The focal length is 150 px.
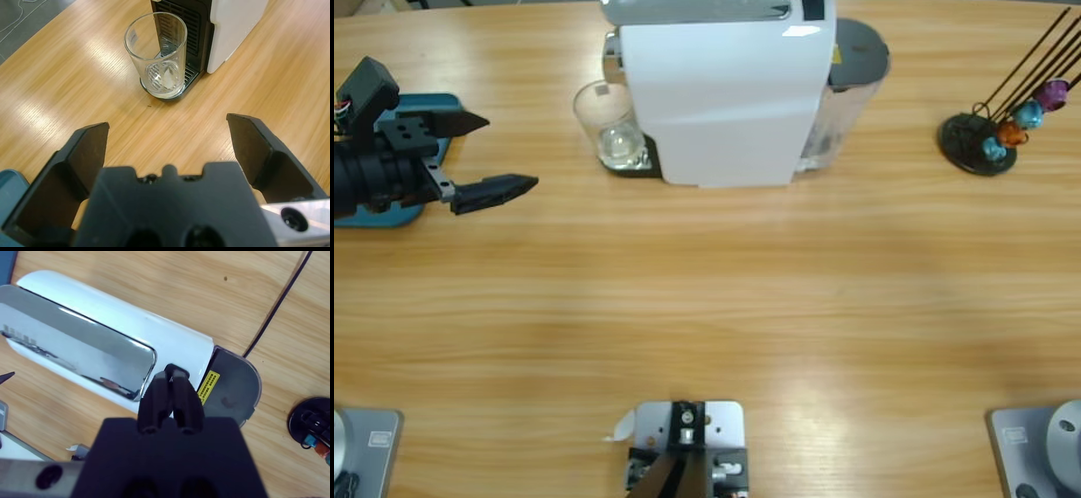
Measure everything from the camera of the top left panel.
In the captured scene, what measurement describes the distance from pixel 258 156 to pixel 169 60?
0.139 metres

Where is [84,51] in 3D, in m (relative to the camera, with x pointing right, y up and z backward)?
(-0.180, 0.177, -0.327)

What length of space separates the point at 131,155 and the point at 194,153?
0.100 m

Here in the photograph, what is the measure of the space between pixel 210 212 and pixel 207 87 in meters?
0.253

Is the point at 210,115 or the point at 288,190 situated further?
the point at 210,115

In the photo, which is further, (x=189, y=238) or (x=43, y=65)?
(x=43, y=65)

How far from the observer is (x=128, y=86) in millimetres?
286

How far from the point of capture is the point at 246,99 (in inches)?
9.99

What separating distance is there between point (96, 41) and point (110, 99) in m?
0.156

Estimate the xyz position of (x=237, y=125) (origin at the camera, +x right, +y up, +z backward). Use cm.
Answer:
(4.7, 0.5, -10.3)

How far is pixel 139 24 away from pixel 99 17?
0.257 meters

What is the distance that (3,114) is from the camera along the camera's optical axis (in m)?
0.297

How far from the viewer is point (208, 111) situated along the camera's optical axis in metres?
0.254

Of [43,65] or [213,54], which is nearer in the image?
[213,54]

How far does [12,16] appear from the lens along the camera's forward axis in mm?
1746

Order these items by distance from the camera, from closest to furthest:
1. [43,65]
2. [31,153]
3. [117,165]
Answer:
1. [117,165]
2. [31,153]
3. [43,65]

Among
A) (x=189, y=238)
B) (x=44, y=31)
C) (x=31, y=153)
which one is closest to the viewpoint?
(x=189, y=238)

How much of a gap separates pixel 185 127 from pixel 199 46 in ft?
0.385

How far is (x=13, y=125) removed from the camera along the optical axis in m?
0.286

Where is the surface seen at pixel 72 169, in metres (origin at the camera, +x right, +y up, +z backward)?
(-0.047, -0.018, -0.074)

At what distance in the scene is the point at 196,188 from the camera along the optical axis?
0.164 ft

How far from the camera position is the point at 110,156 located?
24.8 cm

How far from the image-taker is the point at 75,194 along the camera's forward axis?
0.264 ft
